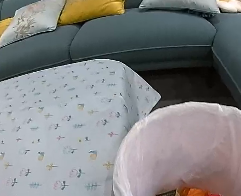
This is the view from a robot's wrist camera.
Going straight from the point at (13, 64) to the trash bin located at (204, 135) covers 101 cm.
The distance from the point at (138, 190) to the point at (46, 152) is 17 cm.
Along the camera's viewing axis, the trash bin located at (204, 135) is 35 cm out.
